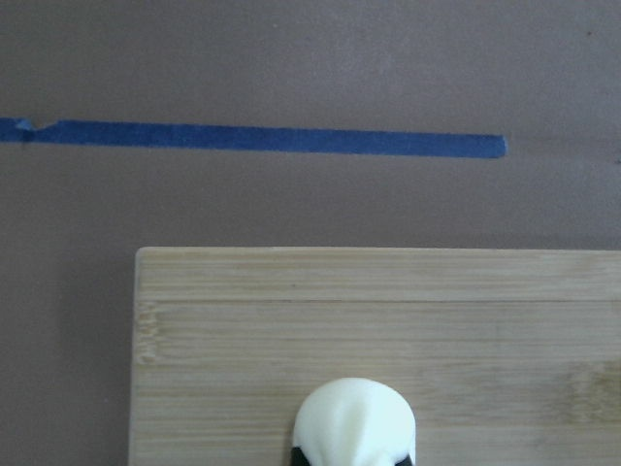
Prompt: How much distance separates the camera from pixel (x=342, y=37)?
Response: Depth: 191mm.

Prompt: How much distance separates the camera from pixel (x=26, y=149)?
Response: Depth: 180mm.

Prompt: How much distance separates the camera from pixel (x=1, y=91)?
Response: Depth: 181mm.

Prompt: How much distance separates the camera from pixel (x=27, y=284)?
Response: Depth: 176mm.

